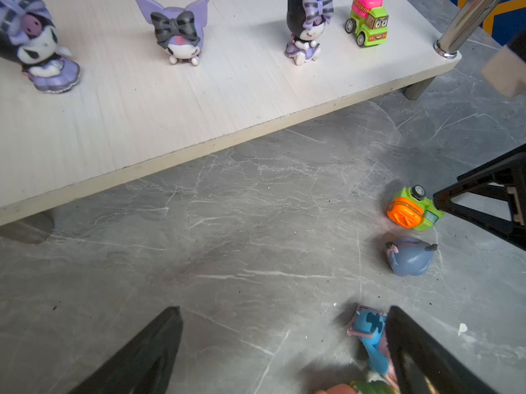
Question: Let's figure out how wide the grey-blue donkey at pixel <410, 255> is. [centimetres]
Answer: 4.2 centimetres

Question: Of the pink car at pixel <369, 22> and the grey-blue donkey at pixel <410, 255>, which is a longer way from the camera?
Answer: The pink car

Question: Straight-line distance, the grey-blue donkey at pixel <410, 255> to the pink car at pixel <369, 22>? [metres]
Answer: 0.226 metres

